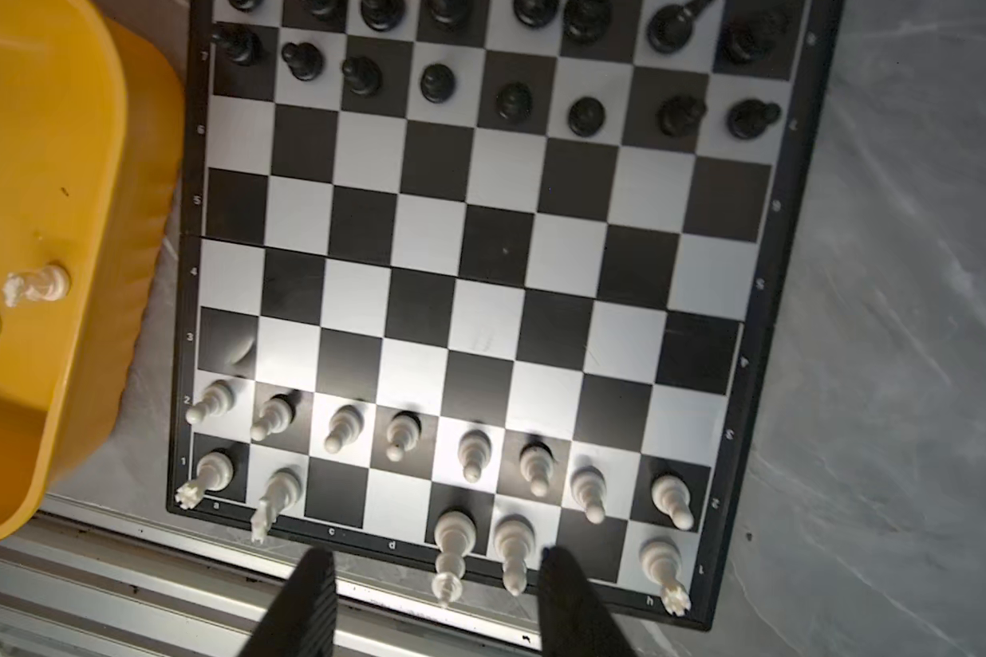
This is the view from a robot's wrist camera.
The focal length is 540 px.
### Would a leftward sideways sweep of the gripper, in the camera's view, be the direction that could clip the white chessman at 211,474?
yes

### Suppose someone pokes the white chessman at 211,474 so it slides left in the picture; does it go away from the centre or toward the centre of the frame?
away from the centre

